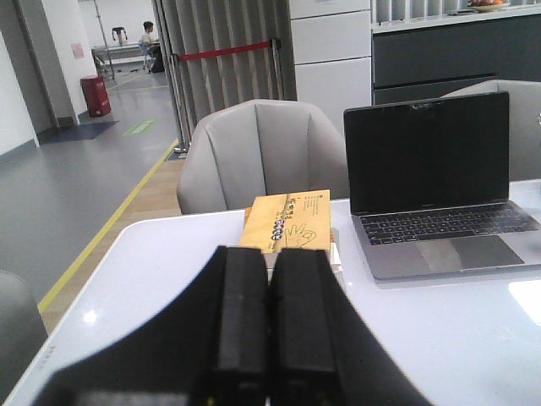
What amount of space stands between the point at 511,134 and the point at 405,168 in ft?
1.439

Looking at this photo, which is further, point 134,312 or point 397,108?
point 397,108

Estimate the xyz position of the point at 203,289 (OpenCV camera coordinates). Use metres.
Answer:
(-0.015, 0.023, 0.092)

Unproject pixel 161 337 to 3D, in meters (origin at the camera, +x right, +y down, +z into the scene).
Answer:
(-0.019, 0.027, 0.074)

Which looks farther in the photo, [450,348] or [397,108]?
[397,108]

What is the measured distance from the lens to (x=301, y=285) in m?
0.093

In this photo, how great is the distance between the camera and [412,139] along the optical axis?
775 mm

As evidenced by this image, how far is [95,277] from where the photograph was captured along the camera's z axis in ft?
2.380

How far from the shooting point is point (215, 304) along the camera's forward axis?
0.087 meters

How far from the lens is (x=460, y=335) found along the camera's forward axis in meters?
0.513

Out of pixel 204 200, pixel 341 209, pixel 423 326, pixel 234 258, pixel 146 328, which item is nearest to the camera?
pixel 146 328

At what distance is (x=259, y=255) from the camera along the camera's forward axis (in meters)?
0.110

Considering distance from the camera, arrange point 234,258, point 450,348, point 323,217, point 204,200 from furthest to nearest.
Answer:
point 204,200 → point 323,217 → point 450,348 → point 234,258

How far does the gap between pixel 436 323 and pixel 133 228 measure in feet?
2.024

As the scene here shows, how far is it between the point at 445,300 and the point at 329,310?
553mm

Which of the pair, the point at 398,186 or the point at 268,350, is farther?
the point at 398,186

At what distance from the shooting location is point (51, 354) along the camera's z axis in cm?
55.8

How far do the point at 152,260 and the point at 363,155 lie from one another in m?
0.437

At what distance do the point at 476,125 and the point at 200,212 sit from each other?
657 millimetres

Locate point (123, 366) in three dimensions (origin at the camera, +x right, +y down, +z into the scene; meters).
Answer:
(-0.023, 0.028, 0.065)

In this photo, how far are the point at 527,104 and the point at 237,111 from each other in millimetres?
737

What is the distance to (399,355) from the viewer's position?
1.625ft

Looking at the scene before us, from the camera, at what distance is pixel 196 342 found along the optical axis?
0.074 metres
